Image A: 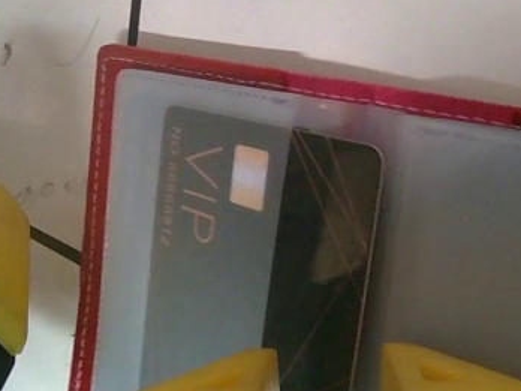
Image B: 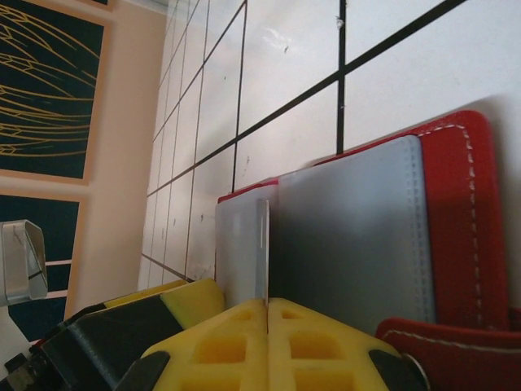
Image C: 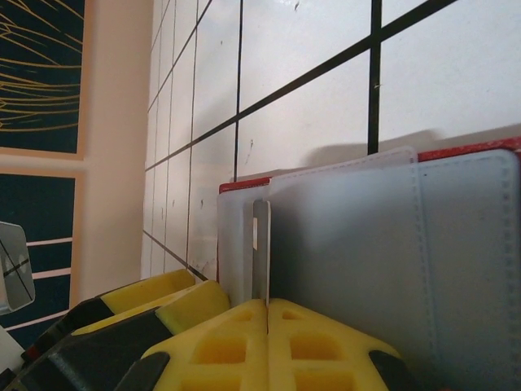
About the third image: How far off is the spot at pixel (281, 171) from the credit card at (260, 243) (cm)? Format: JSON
{"result_cm": 3.6}
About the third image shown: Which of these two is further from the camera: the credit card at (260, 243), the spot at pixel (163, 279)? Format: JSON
{"result": "spot at pixel (163, 279)"}
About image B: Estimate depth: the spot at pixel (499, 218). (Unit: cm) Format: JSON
{"result_cm": 6.3}
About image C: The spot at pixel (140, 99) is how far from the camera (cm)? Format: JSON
{"result_cm": 59.7}
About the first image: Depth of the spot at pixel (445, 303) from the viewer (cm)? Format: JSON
{"result_cm": 9.1}
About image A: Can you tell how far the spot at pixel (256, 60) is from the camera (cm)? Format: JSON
{"result_cm": 11.9}
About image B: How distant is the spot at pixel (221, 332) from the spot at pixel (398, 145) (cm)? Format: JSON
{"result_cm": 6.2}
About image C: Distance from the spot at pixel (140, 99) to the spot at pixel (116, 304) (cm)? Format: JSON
{"result_cm": 47.4}
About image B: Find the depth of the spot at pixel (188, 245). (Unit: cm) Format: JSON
{"result_cm": 28.4}
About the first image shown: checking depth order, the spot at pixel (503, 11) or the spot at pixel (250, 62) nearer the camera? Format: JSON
{"result": "spot at pixel (503, 11)"}
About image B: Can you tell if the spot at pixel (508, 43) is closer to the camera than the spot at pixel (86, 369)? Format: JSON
{"result": true}
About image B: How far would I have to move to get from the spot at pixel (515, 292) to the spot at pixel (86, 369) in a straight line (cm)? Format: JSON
{"result_cm": 14.1}
